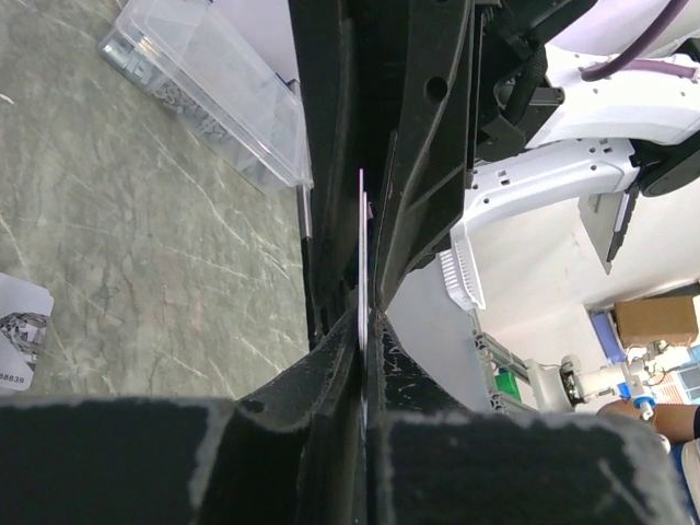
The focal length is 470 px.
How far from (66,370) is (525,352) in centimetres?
246.8

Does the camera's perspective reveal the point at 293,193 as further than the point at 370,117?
Yes

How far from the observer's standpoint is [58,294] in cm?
28.3

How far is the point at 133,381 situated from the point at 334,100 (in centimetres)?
22.2

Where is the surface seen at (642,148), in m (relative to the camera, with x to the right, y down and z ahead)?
(0.279, -0.109, 0.428)

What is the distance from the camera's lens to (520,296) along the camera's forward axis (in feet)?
7.030

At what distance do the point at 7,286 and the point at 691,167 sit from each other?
1.743 ft

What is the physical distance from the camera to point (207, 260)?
1.294 feet

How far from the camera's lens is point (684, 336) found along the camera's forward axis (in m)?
2.140

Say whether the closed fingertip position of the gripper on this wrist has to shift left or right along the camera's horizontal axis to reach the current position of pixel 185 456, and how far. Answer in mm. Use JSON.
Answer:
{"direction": "left", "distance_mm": 16}

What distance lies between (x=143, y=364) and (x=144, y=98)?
23.1 centimetres

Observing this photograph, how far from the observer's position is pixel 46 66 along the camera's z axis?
342 mm

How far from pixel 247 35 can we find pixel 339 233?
0.524 m

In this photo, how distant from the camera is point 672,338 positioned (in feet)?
7.096

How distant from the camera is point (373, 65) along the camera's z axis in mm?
184

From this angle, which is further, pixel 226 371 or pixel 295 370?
pixel 226 371

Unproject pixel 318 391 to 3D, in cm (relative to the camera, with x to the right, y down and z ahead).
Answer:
(-0.5, 2.3, 8.4)

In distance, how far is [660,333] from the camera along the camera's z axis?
7.199ft

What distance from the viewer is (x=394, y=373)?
0.299 ft

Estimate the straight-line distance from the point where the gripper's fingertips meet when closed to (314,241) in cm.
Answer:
3.9

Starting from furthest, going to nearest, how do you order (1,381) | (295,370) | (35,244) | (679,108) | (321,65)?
(679,108) > (35,244) > (1,381) > (321,65) > (295,370)

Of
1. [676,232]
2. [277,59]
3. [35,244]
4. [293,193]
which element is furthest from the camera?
[676,232]

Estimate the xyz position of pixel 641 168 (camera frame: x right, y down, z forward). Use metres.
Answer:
(0.280, -0.090, 0.431)

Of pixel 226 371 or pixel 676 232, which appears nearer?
pixel 226 371

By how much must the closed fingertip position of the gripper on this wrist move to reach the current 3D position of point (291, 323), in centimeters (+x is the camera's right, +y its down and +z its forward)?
(-6.0, 3.9, 30.4)

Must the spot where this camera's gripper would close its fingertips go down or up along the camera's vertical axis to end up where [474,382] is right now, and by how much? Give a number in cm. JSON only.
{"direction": "down", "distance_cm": 19.5}

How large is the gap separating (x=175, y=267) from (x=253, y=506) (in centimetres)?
34.3
